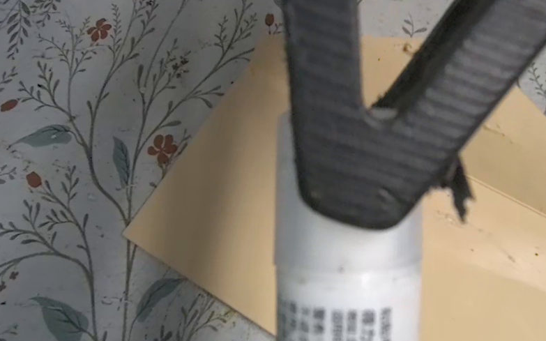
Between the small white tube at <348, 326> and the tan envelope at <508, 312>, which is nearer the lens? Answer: The small white tube
